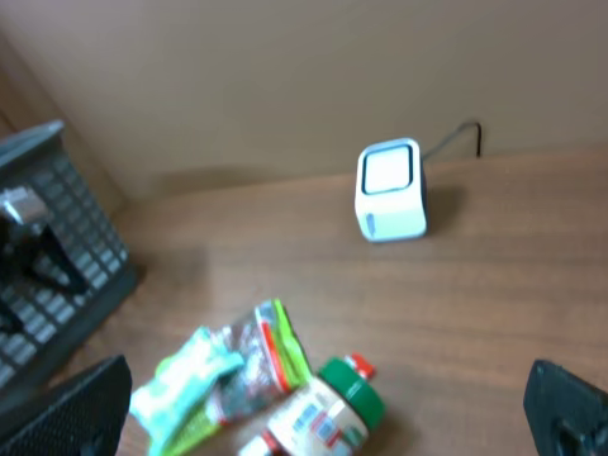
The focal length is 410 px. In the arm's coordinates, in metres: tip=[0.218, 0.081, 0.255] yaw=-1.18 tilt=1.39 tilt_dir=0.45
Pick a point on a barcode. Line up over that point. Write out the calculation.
Barcode: pixel (308, 416)
Spot straight below the gripper: below the picture
Gap right in the picture: about -0.091 m
Gap up in the picture: about 0.118 m
Picture right, in the arm's axes = (cos(yaw), sin(yaw)) = (cos(-1.18), sin(-1.18)) = (0.381, -0.925)
Picture up, in the arm's axes = (-sin(yaw), cos(yaw)) = (0.925, 0.381)
Move = gap right * picture right + gap up * picture up = -0.091 * (0.381, -0.925) + 0.118 * (0.925, 0.381) = (0.074, 0.129) m
Target = tip + move = (0.218, 0.081) + (0.074, 0.129) = (0.292, 0.210) m
Length of the move = sqrt(0.074^2 + 0.129^2) = 0.149 m
Lined up before moving (within 0.02 m)? 0.149 >= 0.02, so no
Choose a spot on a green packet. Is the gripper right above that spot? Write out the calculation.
Green packet: pixel (274, 373)
Spot straight below the gripper: below the picture
Gap right in the picture: about -0.150 m
Gap up in the picture: about 0.201 m
Picture right, in the arm's axes = (cos(yaw), sin(yaw)) = (cos(-1.18), sin(-1.18)) = (0.381, -0.925)
Picture up, in the arm's axes = (-sin(yaw), cos(yaw)) = (0.925, 0.381)
Move = gap right * picture right + gap up * picture up = -0.150 * (0.381, -0.925) + 0.201 * (0.925, 0.381) = (0.129, 0.215) m
Target = tip + move = (0.218, 0.081) + (0.129, 0.215) = (0.347, 0.296) m
Length of the move = sqrt(0.129^2 + 0.215^2) = 0.251 m
Lined up (within 0.02 m)? 0.251 >= 0.02, so no
